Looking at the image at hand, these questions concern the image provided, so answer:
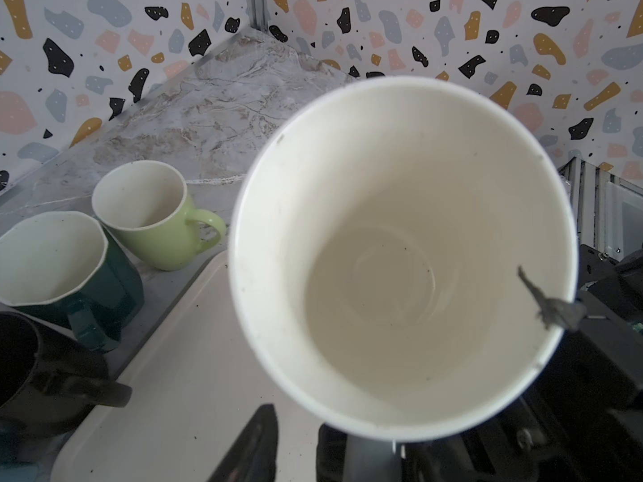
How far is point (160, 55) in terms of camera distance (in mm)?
555

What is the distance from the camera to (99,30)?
18.15 inches

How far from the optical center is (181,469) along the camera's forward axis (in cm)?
28.5

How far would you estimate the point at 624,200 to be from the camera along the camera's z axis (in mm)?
534

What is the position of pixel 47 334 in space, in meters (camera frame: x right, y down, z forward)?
(-0.216, 0.070, 0.252)

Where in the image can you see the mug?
(401, 256)

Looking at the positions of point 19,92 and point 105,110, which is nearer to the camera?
point 19,92

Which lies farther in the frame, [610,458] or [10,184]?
[10,184]

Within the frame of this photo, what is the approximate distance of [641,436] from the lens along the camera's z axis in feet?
0.227

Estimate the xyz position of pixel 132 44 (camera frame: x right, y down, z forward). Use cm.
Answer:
(-29.6, -29.0, 50.9)

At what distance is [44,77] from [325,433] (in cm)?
55.3

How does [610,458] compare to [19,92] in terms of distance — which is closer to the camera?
[610,458]

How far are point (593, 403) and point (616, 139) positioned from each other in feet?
2.238

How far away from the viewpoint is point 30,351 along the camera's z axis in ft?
0.927

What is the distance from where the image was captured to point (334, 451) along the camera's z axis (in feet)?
0.329

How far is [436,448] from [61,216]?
33.6cm

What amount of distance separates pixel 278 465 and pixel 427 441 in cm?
28.0

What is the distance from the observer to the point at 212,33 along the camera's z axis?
62.9 centimetres
